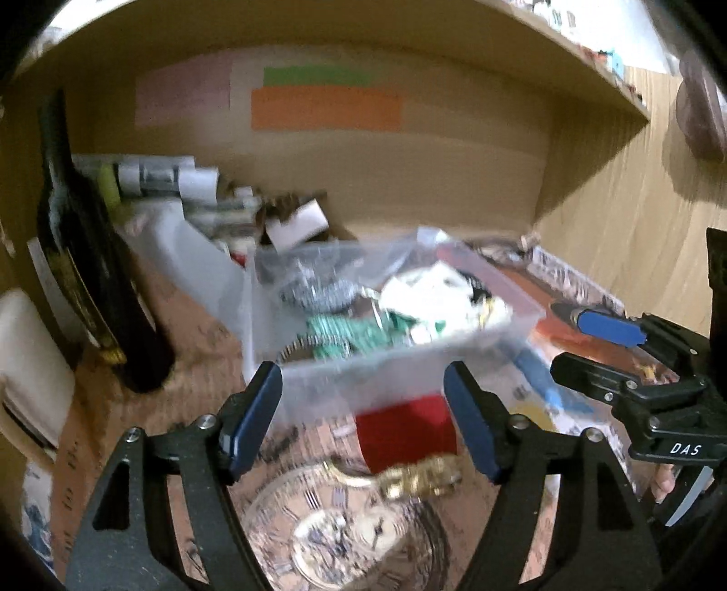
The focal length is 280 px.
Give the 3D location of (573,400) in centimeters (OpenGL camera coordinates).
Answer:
(22.1, -11.1, -21.6)

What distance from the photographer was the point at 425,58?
28.5cm

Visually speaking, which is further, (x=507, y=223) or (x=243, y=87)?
(x=507, y=223)

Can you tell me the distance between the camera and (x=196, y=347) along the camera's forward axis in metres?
0.238

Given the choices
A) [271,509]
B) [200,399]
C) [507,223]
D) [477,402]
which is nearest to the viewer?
[477,402]

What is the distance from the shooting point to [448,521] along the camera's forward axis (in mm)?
137

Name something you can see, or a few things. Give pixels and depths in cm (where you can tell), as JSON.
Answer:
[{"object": "clear plastic box", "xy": [255, 328]}, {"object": "gold ornament", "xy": [418, 478], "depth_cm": 15.3}, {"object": "dark bottle", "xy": [87, 255]}, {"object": "red block", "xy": [407, 430], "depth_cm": 20.5}]

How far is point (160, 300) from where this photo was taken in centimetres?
21.4

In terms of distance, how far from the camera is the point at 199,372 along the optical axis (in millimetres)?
230

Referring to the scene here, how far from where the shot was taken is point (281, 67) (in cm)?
26.0

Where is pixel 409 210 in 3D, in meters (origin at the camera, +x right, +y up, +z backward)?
(0.074, 0.136, -0.431)

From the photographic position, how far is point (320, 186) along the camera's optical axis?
37.5cm

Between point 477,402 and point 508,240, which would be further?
point 508,240

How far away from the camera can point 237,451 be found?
0.212 ft

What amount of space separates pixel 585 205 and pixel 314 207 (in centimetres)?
45.3

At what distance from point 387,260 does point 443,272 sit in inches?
5.39

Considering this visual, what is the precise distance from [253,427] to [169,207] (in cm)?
23.9

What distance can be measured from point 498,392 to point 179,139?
488 mm
